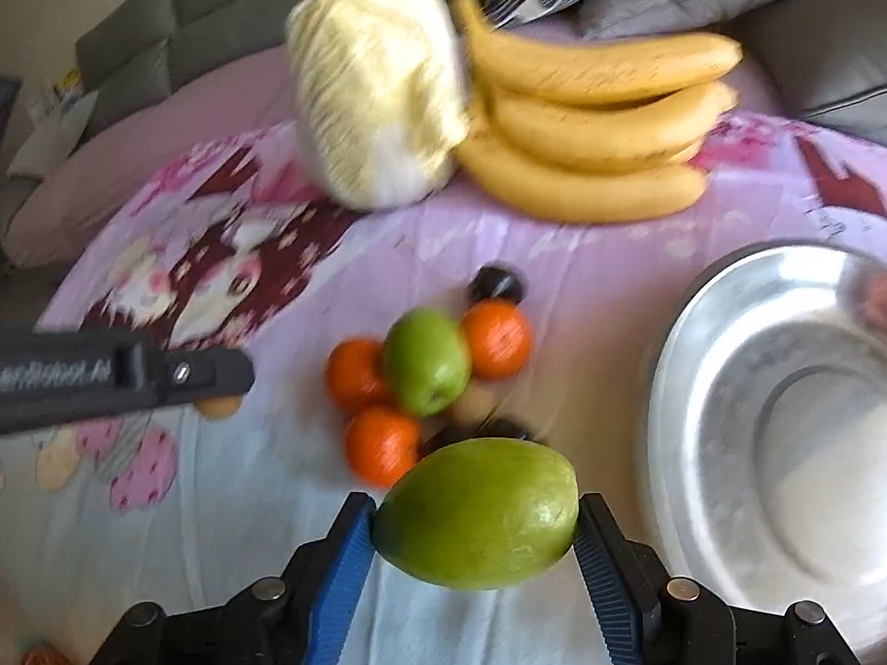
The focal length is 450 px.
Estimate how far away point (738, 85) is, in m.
0.355
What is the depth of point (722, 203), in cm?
25.9
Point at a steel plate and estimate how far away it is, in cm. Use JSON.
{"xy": [696, 335], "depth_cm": 18.9}
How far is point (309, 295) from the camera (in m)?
0.278
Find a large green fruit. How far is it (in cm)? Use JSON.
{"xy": [477, 512], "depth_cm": 10.0}
